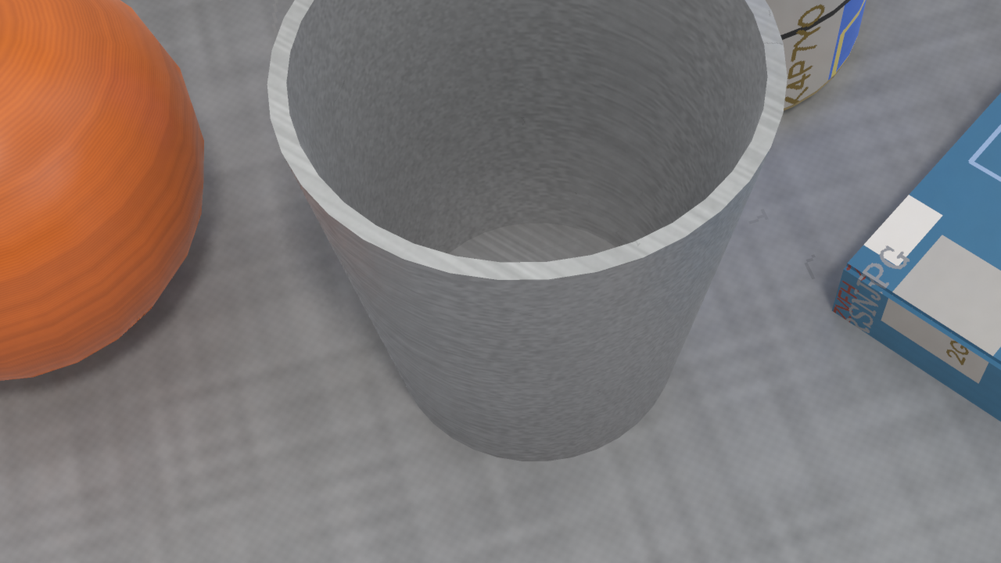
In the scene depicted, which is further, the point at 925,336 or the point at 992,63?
the point at 992,63

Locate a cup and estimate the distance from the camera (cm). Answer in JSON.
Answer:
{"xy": [529, 182], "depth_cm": 29.9}

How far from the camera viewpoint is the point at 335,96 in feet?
0.824

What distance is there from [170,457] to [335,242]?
80 millimetres

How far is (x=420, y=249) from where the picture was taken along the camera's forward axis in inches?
8.29

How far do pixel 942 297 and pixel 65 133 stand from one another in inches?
6.44

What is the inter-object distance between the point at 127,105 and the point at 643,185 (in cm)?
9.8

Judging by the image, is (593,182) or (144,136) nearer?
(144,136)

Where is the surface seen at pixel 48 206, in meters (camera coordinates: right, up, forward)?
(-0.076, 0.013, 0.246)

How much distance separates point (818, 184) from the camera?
1.036ft

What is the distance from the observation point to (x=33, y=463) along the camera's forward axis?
287 mm

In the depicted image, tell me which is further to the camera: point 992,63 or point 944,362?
point 992,63

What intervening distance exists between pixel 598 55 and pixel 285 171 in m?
0.086

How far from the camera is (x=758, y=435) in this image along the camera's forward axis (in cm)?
28.4

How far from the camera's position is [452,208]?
0.976ft

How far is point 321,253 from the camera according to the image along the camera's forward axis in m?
0.311

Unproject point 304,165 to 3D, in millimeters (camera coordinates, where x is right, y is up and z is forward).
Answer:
(-29, 17, 220)

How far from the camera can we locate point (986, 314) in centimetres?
27.7
